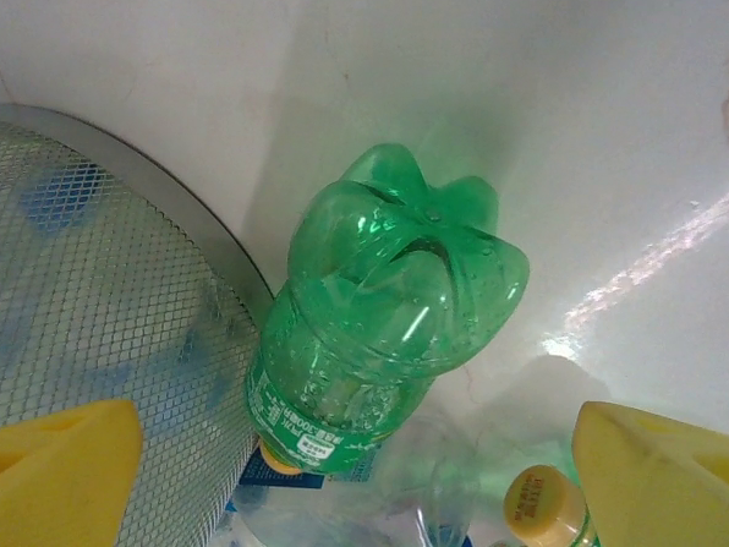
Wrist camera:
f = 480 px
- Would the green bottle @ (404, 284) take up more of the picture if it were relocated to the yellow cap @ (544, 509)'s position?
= no
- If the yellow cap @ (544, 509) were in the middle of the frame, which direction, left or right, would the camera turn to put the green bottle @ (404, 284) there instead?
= left
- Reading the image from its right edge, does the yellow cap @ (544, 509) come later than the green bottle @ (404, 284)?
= no
